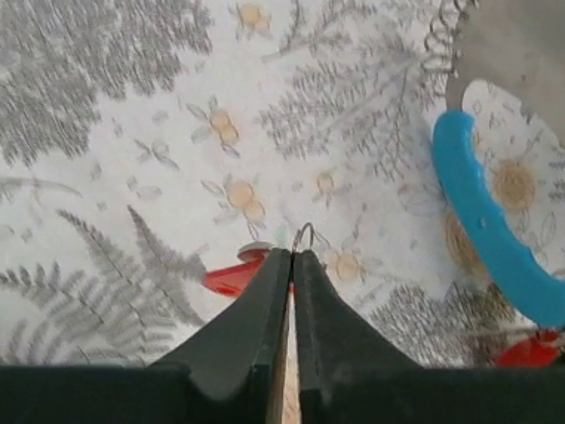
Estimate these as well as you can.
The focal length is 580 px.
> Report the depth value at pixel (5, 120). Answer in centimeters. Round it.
~24 centimeters
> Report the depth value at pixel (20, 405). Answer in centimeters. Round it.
~3 centimeters
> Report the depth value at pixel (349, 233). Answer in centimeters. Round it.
~28 centimeters
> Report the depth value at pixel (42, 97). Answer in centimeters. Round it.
~25 centimeters
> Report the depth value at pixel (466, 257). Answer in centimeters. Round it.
~29 centimeters
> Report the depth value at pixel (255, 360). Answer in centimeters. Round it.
~8 centimeters
